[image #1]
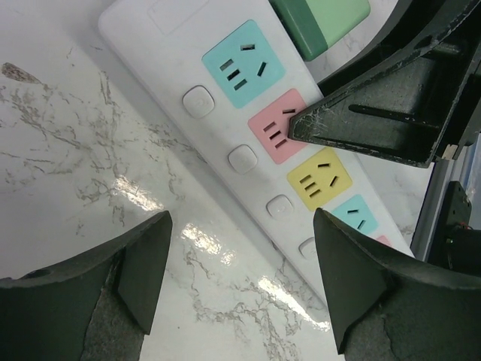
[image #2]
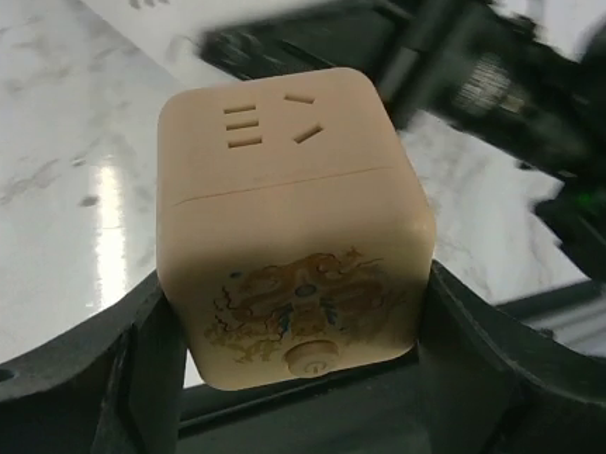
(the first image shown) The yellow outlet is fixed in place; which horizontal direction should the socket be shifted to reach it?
right
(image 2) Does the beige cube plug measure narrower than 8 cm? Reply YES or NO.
YES
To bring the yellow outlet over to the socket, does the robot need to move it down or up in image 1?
up
